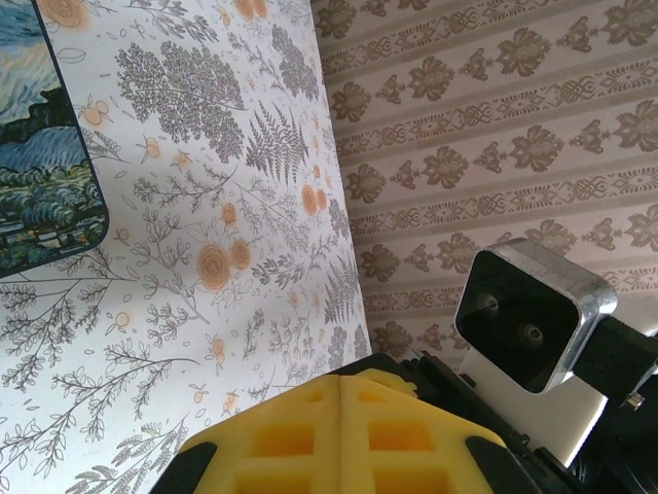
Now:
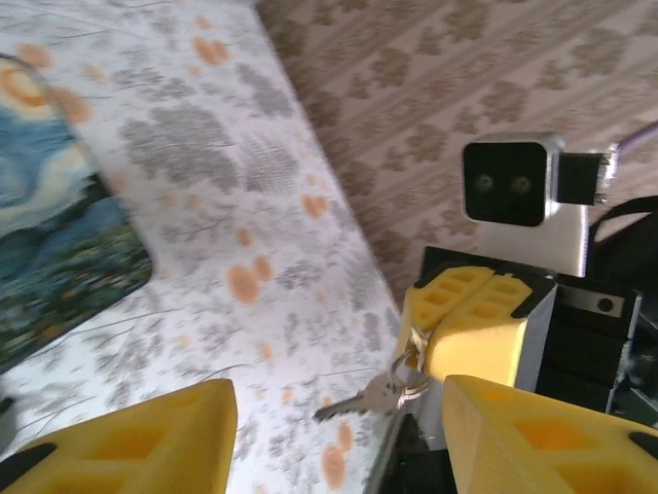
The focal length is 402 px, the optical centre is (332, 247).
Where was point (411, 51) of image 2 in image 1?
[456, 69]
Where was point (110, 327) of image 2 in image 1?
[37, 285]
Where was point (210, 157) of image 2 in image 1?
[216, 116]
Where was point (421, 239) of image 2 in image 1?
[410, 263]
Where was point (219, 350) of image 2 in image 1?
[167, 337]
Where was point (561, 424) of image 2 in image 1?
on the gripper
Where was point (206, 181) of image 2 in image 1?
[204, 141]
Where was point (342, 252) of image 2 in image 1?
[328, 256]
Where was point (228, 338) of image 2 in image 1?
[181, 325]
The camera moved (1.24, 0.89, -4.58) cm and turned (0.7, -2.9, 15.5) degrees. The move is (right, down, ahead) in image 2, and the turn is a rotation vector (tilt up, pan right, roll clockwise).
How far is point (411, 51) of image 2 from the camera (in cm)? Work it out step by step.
Same point in image 1: (456, 69)
Lens distortion: small
With the camera's turn undone = (456, 69) rotated by (-0.7, 2.9, -15.5) degrees = (425, 43)
Disparity in x = 425 - 411 = 14 px
Pixels from centre = 425 - 332 = 93 px
Depth = (focal length · move right - pixels from centre · move ahead) / disparity = (402 · 1.24 - 93 · (-4.58)) / 14 = (498.48 - (-425.94)) / 14 = 924.42 / 14 = 66.0 cm
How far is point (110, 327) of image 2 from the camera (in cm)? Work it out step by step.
Same point in image 1: (37, 285)
Lens distortion: small
With the camera's turn undone = (37, 285) rotated by (-0.7, 2.9, -15.5) degrees = (87, 361)
Disparity in y = 361 - 327 = 34 px
Pixels from centre = 361 - 247 = 114 px
Depth = (focal length · move down - pixels from centre · move ahead) / disparity = (402 · 0.89 - 114 · (-4.58)) / 34 = (357.78 - (-522.12)) / 34 = 879.9 / 34 = 25.9 cm
